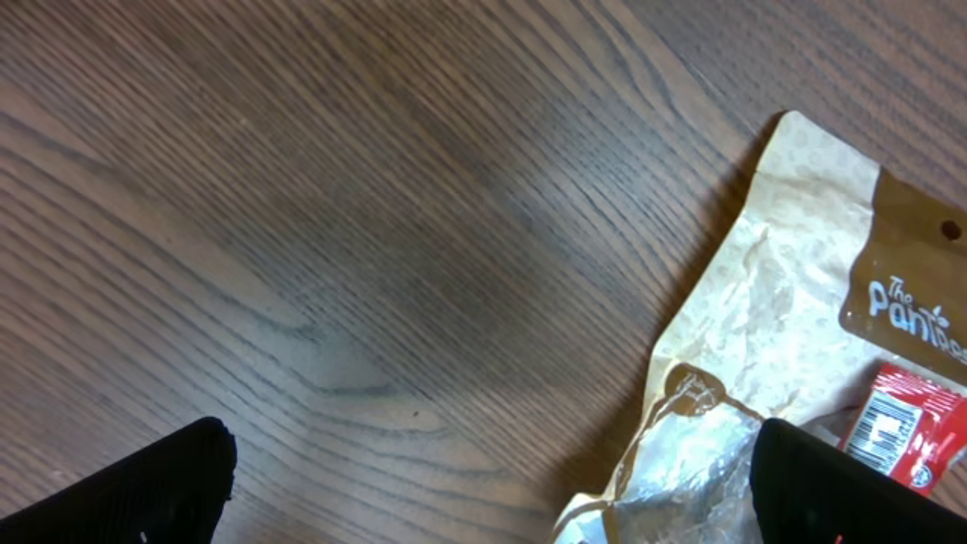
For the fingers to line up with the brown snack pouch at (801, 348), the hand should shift 129 millimetres to the right.
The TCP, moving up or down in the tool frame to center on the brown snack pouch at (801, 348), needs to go 43 millimetres down.
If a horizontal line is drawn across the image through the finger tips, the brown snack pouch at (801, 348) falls above it.
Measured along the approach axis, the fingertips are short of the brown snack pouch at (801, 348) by 95 millimetres.
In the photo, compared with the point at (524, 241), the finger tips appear lower.
